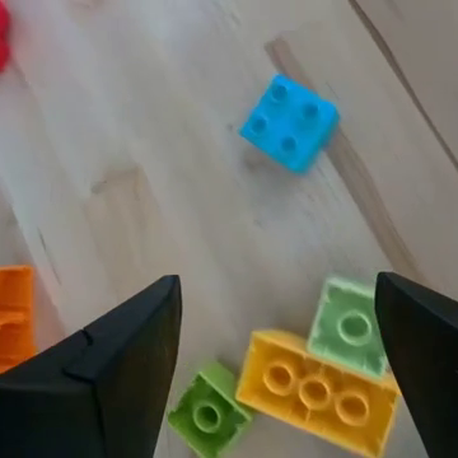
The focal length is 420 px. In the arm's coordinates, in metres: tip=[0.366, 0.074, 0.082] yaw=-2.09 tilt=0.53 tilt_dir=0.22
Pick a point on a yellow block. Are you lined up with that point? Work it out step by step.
Yellow block: at (319, 381)
Spot straight below the gripper: (333, 276)
Gap right in the picture ≈ -0.006 m
Gap up in the picture ≈ -0.045 m
Picture right, in the arm's axes = (cos(yaw), sin(yaw)) = (cos(-2.09), sin(-2.09)) = (-0.496, -0.868)
Picture up, in the arm's axes = (-sin(yaw), cos(yaw)) = (0.868, -0.496)
Move = gap right × picture right + gap up × picture up = -0.006 × (-0.496, -0.868) + (-0.045) × (0.868, -0.496) = (-0.036, 0.028) m
Target = tip + move = (0.366, 0.074) + (-0.036, 0.028) = (0.330, 0.102) m
Distance to move = √((-0.036)² + 0.028²) = 0.046 m
Lined up (within 0.02 m)? 0.046 ≥ 0.02, so no
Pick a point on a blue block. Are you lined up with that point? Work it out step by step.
Blue block: at (286, 121)
Spot straight below the gripper: (333, 276)
Gap right in the picture ≈ -0.020 m
Gap up in the picture ≈ 0.066 m
Picture right, in the arm's axes = (cos(yaw), sin(yaw)) = (cos(-2.09), sin(-2.09)) = (-0.496, -0.868)
Picture up, in the arm's axes = (-sin(yaw), cos(yaw)) = (0.868, -0.496)
Move = gap right × picture right + gap up × picture up = -0.020 × (-0.496, -0.868) + 0.066 × (0.868, -0.496) = (0.067, -0.015) m
Target = tip + move = (0.366, 0.074) + (0.067, -0.015) = (0.433, 0.059) m
Distance to move = √(0.067² + (-0.015)²) = 0.069 m
Lined up (within 0.02 m)? 0.069 ≥ 0.02, so no
